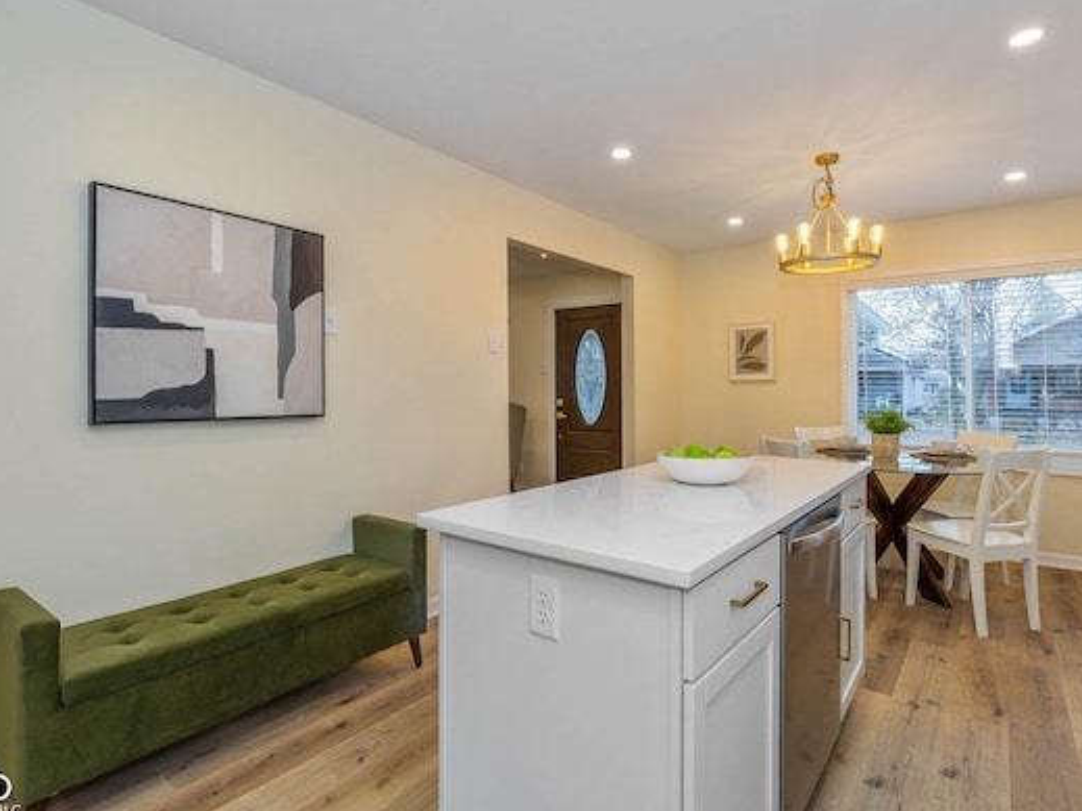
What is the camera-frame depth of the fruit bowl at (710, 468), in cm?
185.6
